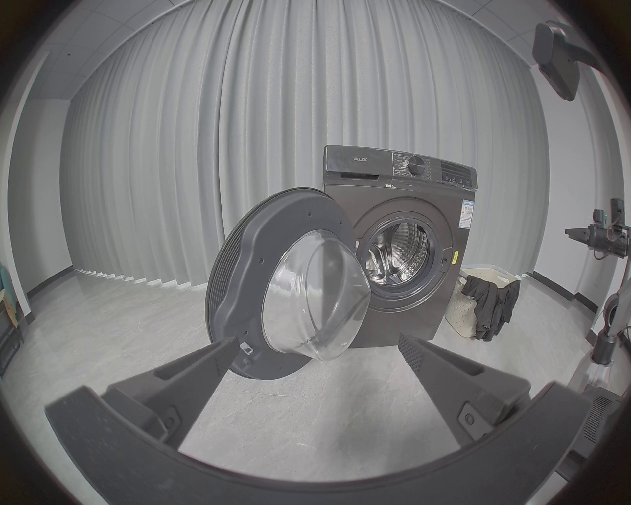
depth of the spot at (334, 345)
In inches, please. Around 12.0 in
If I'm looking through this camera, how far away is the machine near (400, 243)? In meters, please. Around 0.844 m
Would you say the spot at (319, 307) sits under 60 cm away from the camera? Yes
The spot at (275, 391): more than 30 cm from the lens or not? Yes
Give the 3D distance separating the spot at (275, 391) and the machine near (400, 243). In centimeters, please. Around 89.6 cm
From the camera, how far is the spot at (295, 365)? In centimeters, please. Around 38.1 cm
